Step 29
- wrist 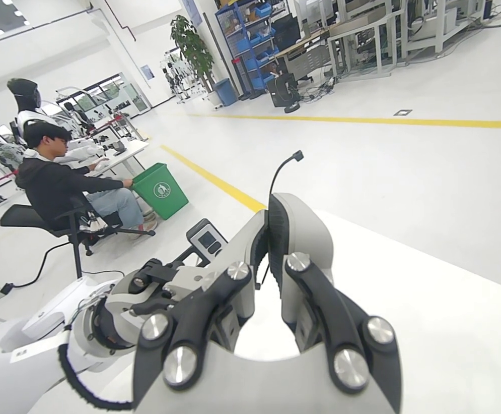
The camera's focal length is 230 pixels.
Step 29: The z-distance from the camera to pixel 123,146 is 2.5 m.
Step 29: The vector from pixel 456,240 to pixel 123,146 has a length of 2.9 m.
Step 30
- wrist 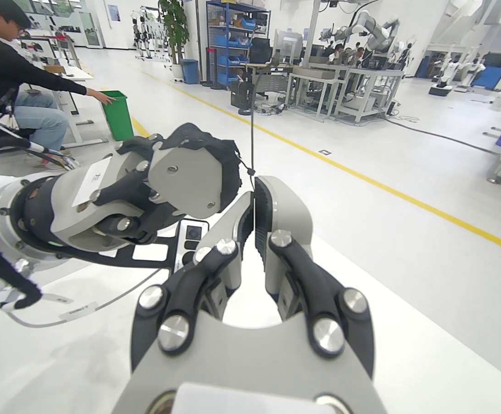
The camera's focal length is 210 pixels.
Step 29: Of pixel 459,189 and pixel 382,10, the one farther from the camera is pixel 382,10.
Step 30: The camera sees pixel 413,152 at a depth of 2.6 m.
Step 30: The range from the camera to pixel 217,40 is 4.1 m.
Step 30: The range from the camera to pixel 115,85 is 3.8 m.
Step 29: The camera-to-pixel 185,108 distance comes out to 6.3 m.
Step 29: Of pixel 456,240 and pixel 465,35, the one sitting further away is pixel 465,35.
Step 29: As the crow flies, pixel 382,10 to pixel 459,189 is 3.0 m.
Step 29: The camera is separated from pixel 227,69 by 4.8 m.
